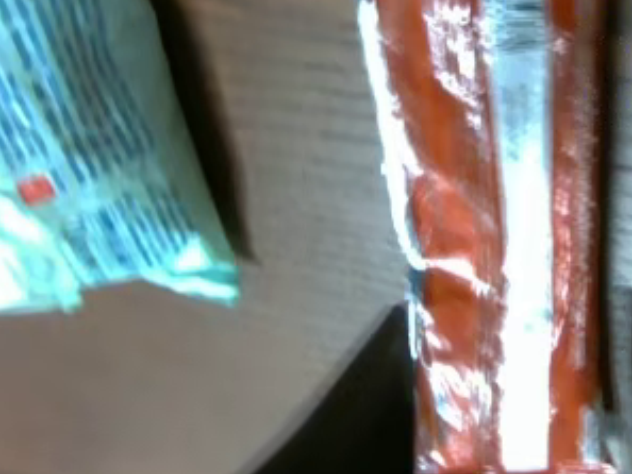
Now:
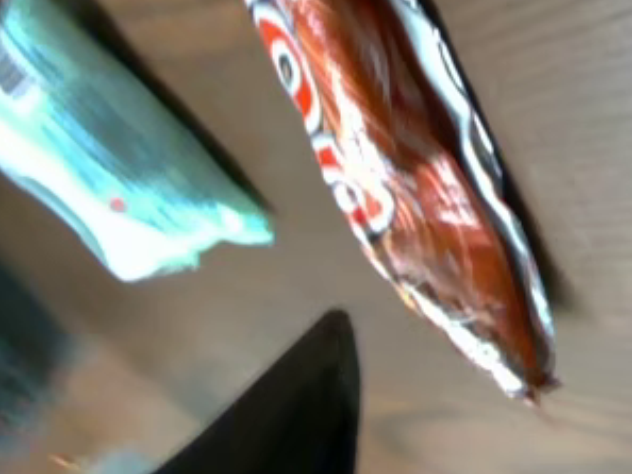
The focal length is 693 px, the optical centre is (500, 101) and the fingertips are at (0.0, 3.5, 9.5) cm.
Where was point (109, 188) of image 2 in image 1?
[38, 155]
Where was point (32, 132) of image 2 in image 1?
out of view
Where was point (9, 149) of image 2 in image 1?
out of view
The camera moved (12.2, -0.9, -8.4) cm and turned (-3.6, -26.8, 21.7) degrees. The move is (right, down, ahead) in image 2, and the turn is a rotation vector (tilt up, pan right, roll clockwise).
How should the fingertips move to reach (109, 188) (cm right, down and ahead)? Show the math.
In image 1: (38, 155)
Lens distortion: small
Corrected for the turn = (38, 155) rotated by (3.6, 26.8, -21.7) degrees = (446, 191)
Disparity in x = 446 − 109 = 337 px
Pixels from centre = 446 − 500 = -54 px
Depth = (focal length × move right − pixels from centre × move ahead) ÷ disparity = (693 × 12.2 − (-54) × (-8.4)) ÷ 337 = (8454.6 − 453.6) ÷ 337 = 8001 ÷ 337 = 23.7 cm
Right of the camera = (x − centre x) × depth ÷ focal length = (109 − 500) × 23.7 ÷ 693 = -13.4 cm
Down from the camera = (y − centre y) × depth ÷ focal length = (188 − 101) × 23.7 ÷ 693 = 3.0 cm
From the fingertips = (right, down, depth) − fingertips = (-13.4, 3.0, 23.7) − (0.0, 3.5, 9.5) = (-13.4, -0.5, 14.2) cm
If I closed now, would that point be between the fingertips? no
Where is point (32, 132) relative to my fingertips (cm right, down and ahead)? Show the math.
In image 1: out of view, so can't triangulate
Estimated depth ≈ 23.0 cm
Right of the camera ≈ -15.7 cm
Down from the camera ≈ 1.1 cm
From the fingertips = (right, down, depth) − fingertips = (-15.7, 1.1, 23.0) − (0.0, 3.5, 9.5) = (-15.7, -2.4, 13.5) cm
If I closed now, would that point be between the fingertips? no
